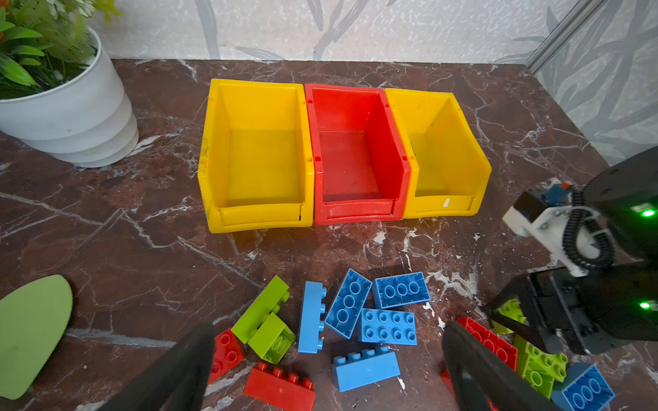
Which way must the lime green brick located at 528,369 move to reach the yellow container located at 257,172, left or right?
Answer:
left
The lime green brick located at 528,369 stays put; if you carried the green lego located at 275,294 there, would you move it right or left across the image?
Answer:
right
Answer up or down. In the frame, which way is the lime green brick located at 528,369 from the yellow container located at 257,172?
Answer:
down
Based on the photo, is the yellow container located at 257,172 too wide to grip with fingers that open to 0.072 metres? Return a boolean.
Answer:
true
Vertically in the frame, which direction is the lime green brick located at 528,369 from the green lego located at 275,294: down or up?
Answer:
down
